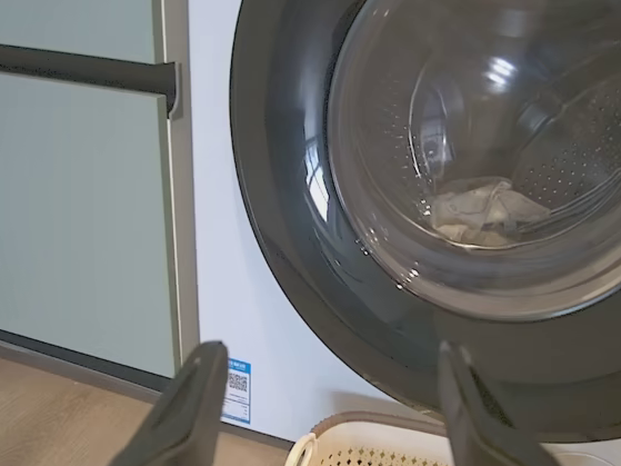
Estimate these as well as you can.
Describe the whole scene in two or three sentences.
A white front-loading washing machine with a dark round door ring stands beside a pale green cabinet on a wood-look floor. Some light-coloured fabric is visible inside the drum through the clear door. A cream basket sits in front of the machine, and two gripper fingers reach in from the bottom of the view.
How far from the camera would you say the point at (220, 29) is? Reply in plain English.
The point at (220, 29) sits about 20.8 in away.
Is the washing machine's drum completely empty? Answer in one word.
No
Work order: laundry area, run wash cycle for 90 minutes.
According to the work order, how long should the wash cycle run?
The wash cycle should run for 90 minutes.
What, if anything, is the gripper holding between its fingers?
The gripper is not holding anything between its fingers.
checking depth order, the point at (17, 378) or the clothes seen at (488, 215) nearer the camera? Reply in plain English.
The clothes seen at (488, 215) is closer to the camera.
